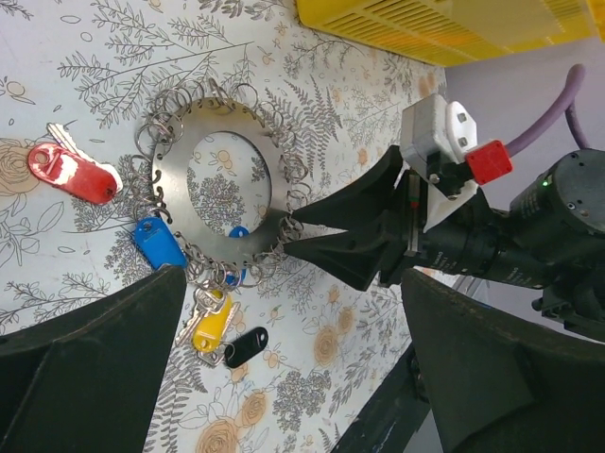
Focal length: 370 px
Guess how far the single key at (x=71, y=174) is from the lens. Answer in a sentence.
The single key at (x=71, y=174) sits about 0.215 metres away.

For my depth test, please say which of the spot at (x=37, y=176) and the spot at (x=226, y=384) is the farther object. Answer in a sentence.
My answer is the spot at (x=226, y=384).

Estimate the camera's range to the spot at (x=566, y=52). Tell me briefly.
Around 0.586 metres.

